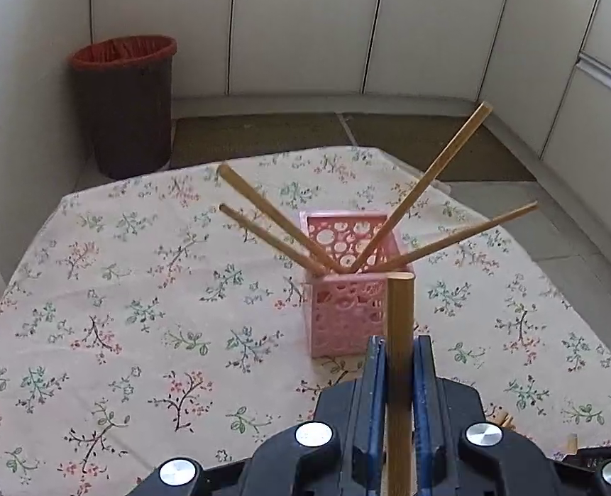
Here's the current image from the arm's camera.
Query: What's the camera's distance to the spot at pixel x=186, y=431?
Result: 312 millimetres
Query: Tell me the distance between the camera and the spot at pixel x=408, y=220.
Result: 523 millimetres
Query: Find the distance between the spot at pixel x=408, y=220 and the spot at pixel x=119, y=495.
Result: 430 millimetres
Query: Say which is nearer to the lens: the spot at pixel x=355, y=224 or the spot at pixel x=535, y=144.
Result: The spot at pixel x=355, y=224
